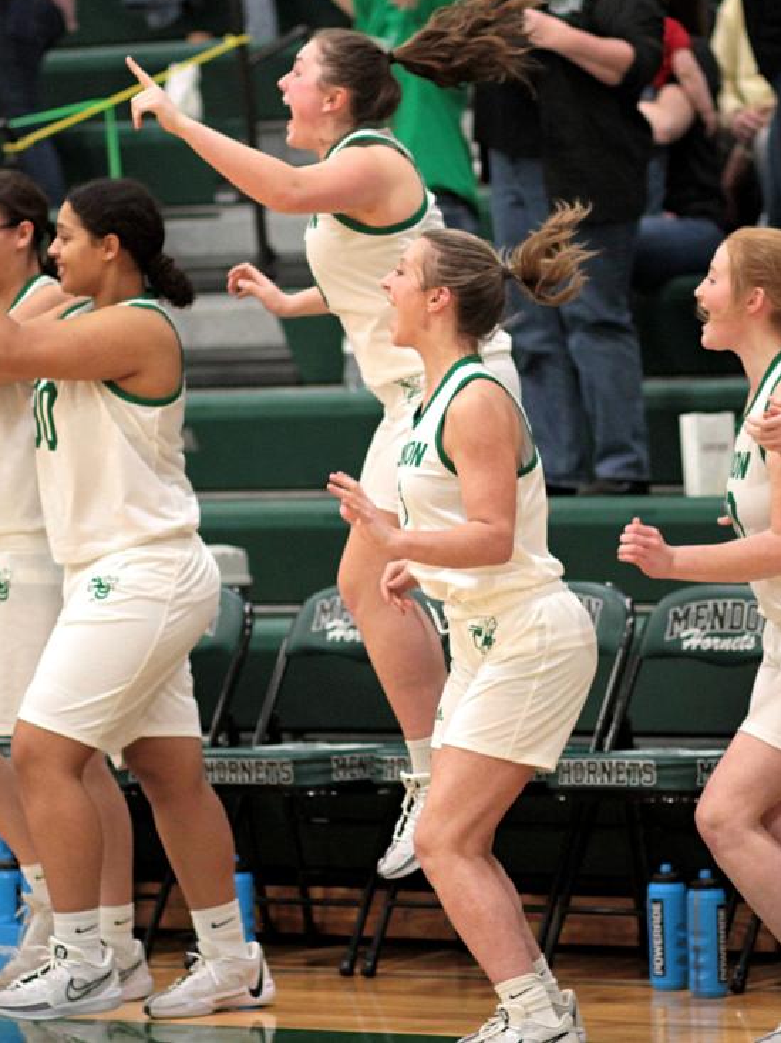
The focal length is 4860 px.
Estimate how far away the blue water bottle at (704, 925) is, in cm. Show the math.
Edges: (705, 868), (707, 998)
True span ≈ 31.4 cm
Apparent span = √((707 - 705)² + (998 - 868)²) = 130 px
Depth = focal length · true span / apparent span = 4860 · 31.4 / 130 = 1173.9 cm
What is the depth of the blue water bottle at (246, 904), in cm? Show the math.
Edges: (240, 859), (248, 940)
True span ≈ 21.7 cm
Apparent span = √((248 - 240)² + (940 - 859)²) = 81 px
Depth = focal length · true span / apparent span = 4860 · 21.7 / 81 = 1302.0 cm
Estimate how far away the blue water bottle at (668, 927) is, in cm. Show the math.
Edges: (665, 862), (667, 991)
True span ≈ 31.8 cm
Apparent span = √((667 - 665)² + (991 - 862)²) = 129 px
Depth = focal length · true span / apparent span = 4860 · 31.8 / 129 = 1198.0 cm
